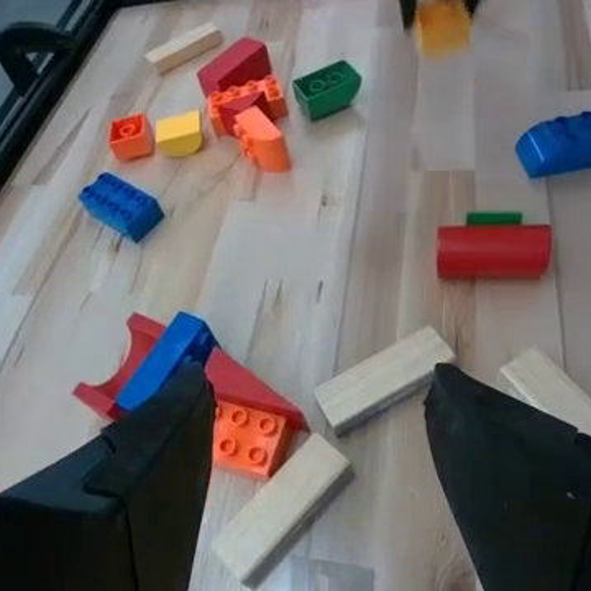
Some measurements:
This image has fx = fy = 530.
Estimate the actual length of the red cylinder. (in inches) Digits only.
2.4
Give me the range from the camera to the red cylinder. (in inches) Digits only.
11.9
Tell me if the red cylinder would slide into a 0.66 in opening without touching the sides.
no
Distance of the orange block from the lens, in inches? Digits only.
10.9
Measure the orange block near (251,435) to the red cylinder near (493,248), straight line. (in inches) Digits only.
6.7
